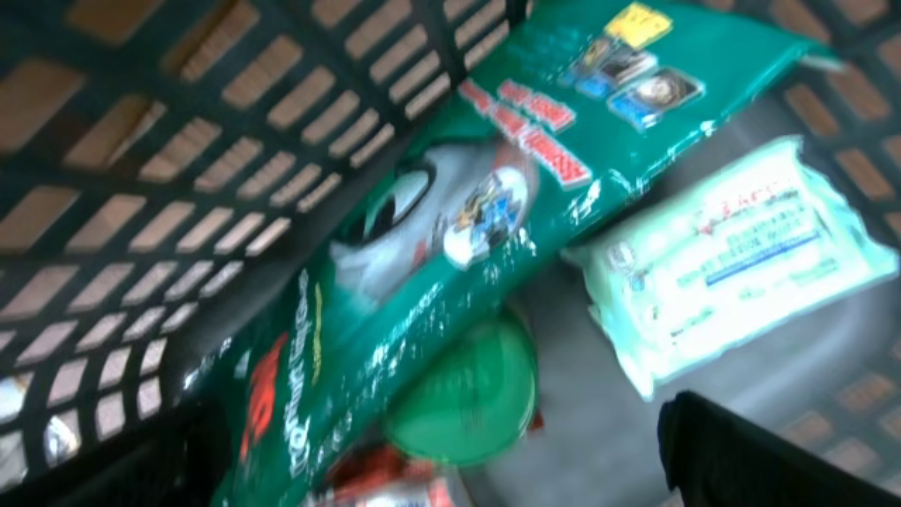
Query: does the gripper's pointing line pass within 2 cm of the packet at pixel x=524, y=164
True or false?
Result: False.
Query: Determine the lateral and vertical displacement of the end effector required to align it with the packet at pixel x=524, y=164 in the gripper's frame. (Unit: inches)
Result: Right by 0.9 in / up by 1.4 in.
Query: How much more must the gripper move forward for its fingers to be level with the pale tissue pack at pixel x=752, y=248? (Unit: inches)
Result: 4.3 in.
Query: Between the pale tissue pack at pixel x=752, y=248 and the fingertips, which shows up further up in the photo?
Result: The pale tissue pack at pixel x=752, y=248.
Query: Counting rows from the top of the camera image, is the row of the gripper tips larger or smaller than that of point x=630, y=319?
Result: Larger.
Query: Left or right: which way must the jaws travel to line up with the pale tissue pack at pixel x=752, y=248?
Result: Right.
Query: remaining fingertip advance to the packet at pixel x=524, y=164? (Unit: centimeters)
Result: 6.6 cm.
